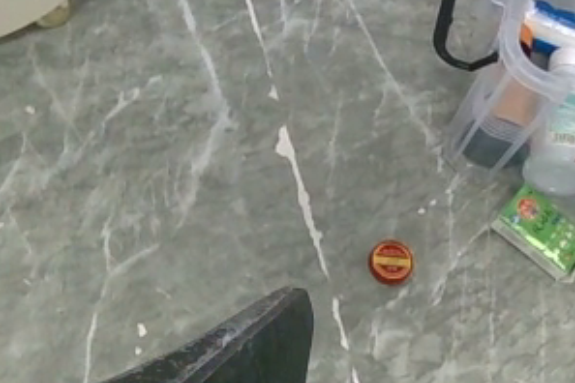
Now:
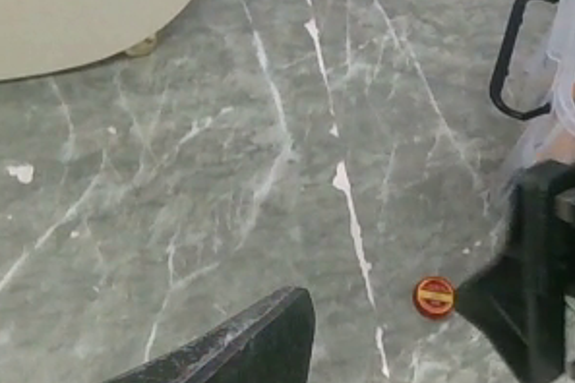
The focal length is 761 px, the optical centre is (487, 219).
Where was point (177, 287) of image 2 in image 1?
[115, 273]
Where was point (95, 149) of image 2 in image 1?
[13, 132]
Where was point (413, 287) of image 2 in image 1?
[368, 253]
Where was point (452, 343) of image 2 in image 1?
[412, 308]
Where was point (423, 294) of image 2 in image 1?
[378, 260]
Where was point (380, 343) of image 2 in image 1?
[337, 314]
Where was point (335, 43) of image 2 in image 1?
out of view
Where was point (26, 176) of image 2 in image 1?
out of view
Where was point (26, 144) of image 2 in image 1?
out of view
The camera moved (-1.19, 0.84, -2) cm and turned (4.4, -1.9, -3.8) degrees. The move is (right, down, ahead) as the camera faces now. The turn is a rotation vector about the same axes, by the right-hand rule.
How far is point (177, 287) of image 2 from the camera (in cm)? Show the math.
In image 1: (115, 273)
Lens distortion: small
Without the rotation = (115, 273) rotated by (-4.4, 1.9, 3.8) degrees = (139, 307)
Parallax in x = 139 − 177 = -38 px
Pixels from centre = 139 − 487 = -348 px
Depth = (focal length × move right − pixels from centre × move ahead) / parallax = (761 × (-1.19) − (-348) × (-2)) / (-38) = (-905.59 − 696) / (-38) = -1601.59 / (-38) = 42.1 cm
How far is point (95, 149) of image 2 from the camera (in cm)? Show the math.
In image 1: (13, 132)
Lens distortion: too large to triangulate
Depth by eye ≈ 43.6 cm
